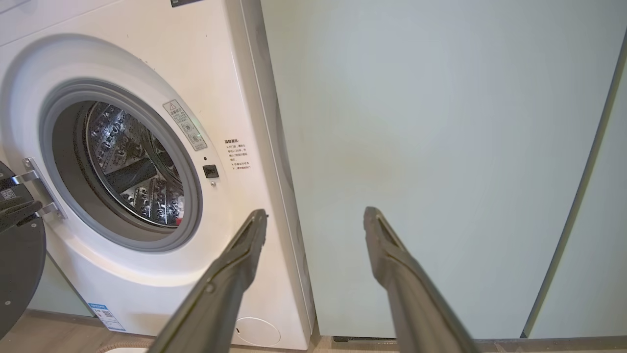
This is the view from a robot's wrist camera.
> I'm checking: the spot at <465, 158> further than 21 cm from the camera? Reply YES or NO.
YES
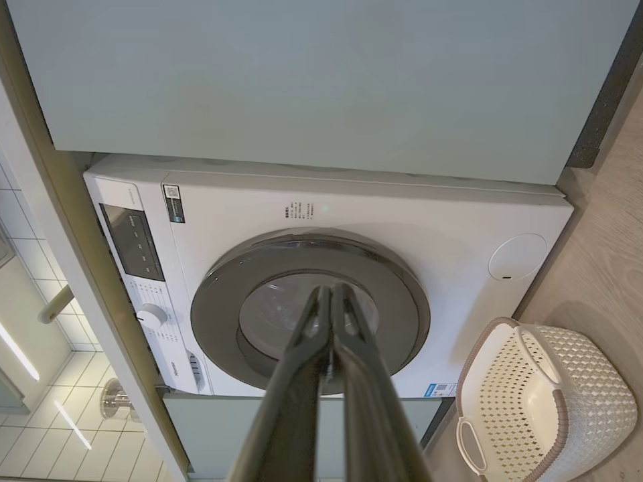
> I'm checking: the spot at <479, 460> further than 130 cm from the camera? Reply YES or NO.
NO
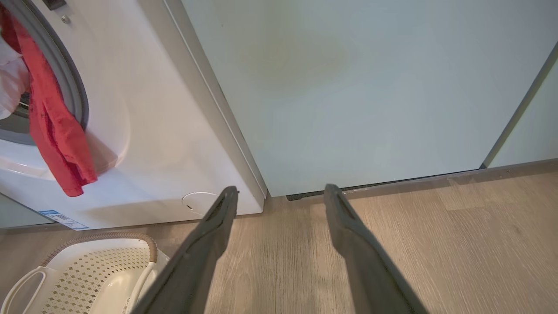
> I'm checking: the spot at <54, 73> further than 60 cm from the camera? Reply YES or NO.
NO
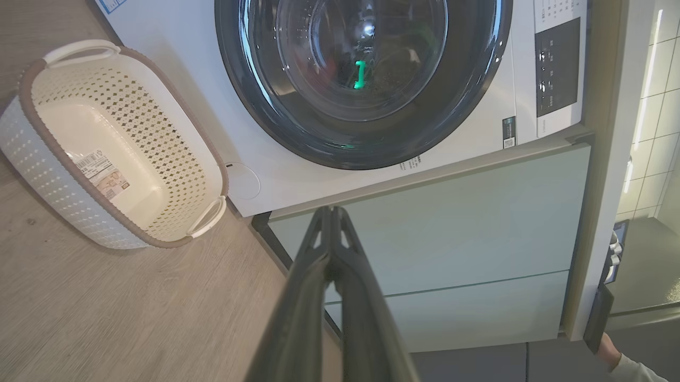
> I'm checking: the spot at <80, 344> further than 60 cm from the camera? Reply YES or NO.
NO
